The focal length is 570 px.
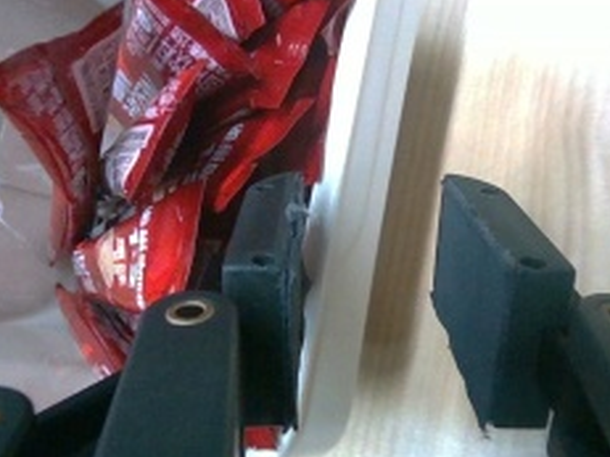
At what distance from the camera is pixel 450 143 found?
0.527ft

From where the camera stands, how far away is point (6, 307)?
20.6 cm

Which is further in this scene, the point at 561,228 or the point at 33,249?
the point at 33,249

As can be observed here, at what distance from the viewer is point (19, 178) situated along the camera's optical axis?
0.681ft

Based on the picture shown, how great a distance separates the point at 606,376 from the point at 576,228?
78mm

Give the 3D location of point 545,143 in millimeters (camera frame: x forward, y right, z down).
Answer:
(140, 60, -21)

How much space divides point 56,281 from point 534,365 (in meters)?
0.19

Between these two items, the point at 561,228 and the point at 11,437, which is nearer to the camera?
the point at 11,437

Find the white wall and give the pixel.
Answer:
[360,154]

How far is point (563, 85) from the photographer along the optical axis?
0.14 m

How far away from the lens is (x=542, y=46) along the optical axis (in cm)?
14.4

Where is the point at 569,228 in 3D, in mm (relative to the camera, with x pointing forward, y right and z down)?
(132, 62, 0)

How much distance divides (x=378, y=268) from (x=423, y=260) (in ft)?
0.05

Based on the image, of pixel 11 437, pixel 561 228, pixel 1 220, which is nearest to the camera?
pixel 11 437

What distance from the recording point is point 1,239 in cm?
20.4

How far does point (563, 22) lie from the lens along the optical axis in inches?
5.52

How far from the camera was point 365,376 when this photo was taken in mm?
169

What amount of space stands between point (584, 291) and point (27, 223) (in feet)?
0.60
